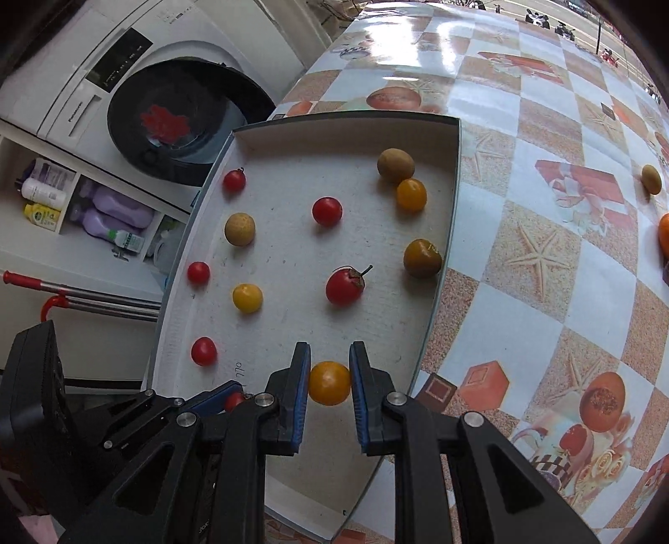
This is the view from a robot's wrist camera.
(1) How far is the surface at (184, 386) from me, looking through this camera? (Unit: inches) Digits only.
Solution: 8.3
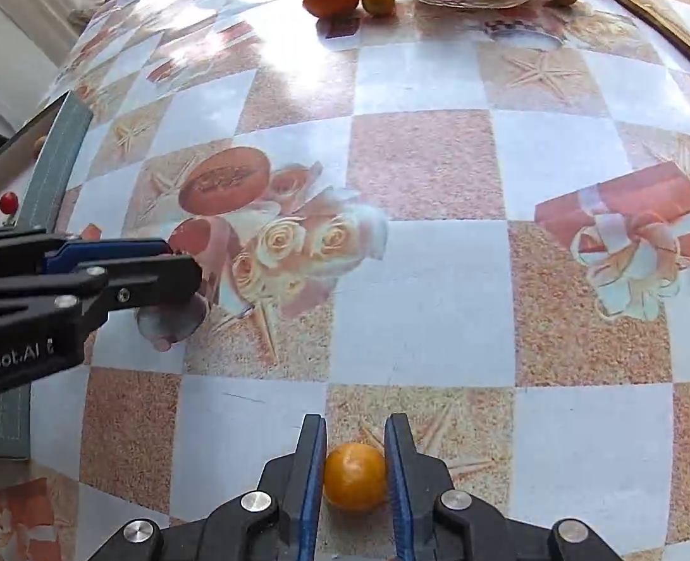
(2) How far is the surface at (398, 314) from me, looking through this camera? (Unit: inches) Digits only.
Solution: 5.5
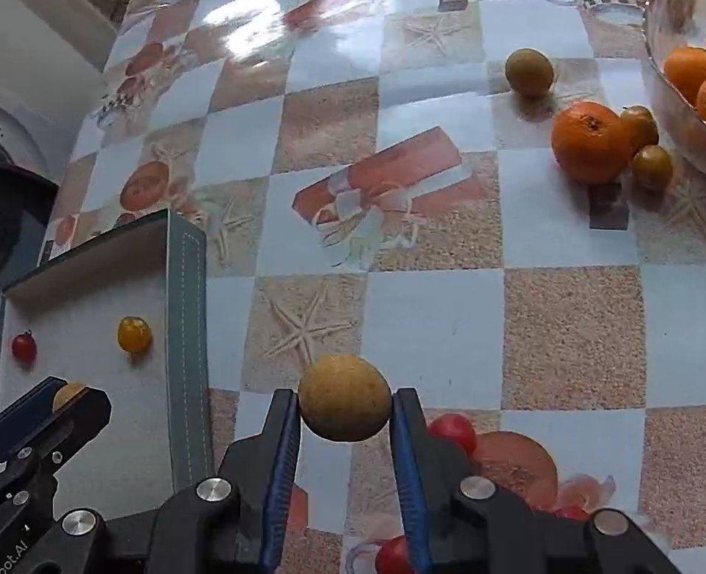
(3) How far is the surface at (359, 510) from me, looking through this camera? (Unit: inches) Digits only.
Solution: 7.4
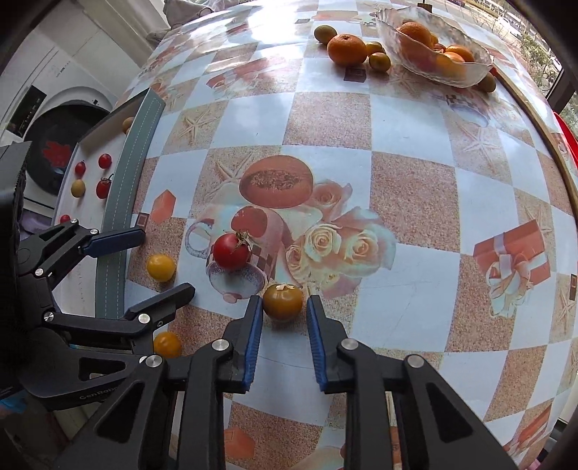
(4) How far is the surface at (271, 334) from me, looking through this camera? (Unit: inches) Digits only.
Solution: 5.2
